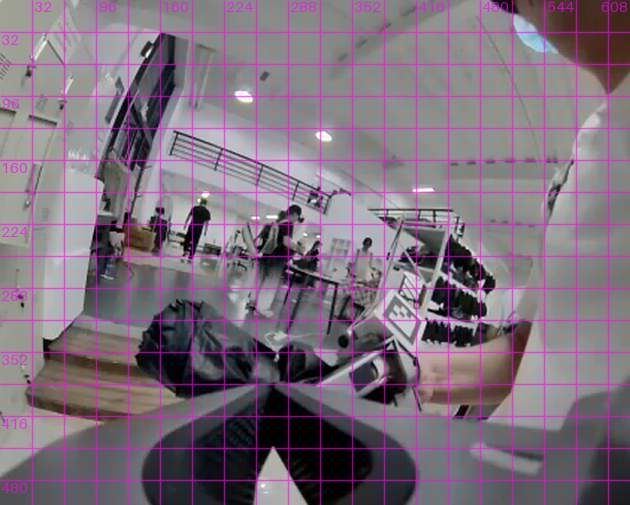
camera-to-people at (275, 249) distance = 2.64 m.
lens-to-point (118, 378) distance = 0.94 m.
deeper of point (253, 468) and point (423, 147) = Point (423, 147).
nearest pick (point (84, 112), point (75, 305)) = Point (84, 112).
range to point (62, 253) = 0.78 m.
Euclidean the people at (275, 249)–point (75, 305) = 2.07 m.
